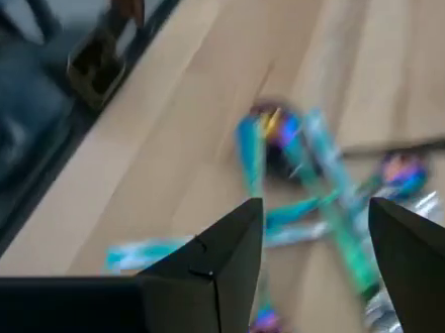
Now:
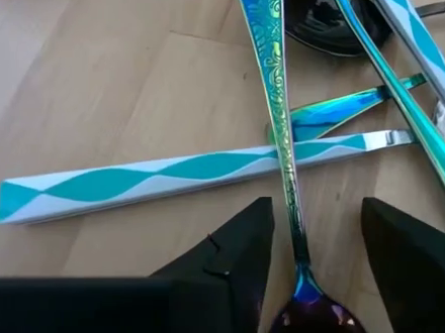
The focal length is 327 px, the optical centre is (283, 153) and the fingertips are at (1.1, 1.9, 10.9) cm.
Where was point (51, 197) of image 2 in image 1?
[133, 257]
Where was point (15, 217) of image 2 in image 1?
[115, 267]
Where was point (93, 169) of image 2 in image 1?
[156, 239]
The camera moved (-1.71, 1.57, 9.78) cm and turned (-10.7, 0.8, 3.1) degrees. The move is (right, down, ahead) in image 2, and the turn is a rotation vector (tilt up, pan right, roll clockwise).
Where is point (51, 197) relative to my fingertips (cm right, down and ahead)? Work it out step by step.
Match in image 1: (133, 257)
Lens distortion: small
Corrected for the turn = (133, 257) rotated by (10.7, -0.8, -3.1) degrees = (138, 201)
Shift in x = 138 - 51 = 87 px
Pixels from centre = 138 - 283 = -145 px
Depth = (focal length × move right - pixels from centre × move ahead) / shift = (327 × (-1.71) - (-145) × 9.78) / 87 = (-559.17 - (-1418.1)) / 87 = 858.93 / 87 = 9.9 cm
Right of the camera = (x - centre x) × depth / focal length = (51 - 283) × 9.9 / 327 = -7.0 cm
Down from the camera = (y - centre y) × depth / focal length = (197 - 153) × 9.9 / 327 = 1.3 cm
Offset = (right, down, depth) - fingertips = (-7.0, 1.3, 9.9) - (1.1, 1.9, 10.9) = (-8.1, -0.6, -1.0) cm
Between the fingers? no
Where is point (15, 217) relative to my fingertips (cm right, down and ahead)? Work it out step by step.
Match in image 1: (115, 267)
Lens distortion: small
Corrected for the turn = (115, 267) rotated by (10.7, -0.8, -3.1) degrees = (122, 211)
Shift in x = 122 - 15 = 107 px
Pixels from centre = 122 - 283 = -161 px
Depth = (focal length × move right - pixels from centre × move ahead) / shift = (327 × (-1.71) - (-161) × 9.78) / 107 = (-559.17 - (-1574.58)) / 107 = 1015.41 / 107 = 9.5 cm
Right of the camera ≈ -8.0 cm
Down from the camera ≈ 1.9 cm
Offset = (right, down, depth) - fingertips = (-8.0, 1.9, 9.5) - (1.1, 1.9, 10.9) = (-9.1, 0.0, -1.4) cm
Between the fingers? no
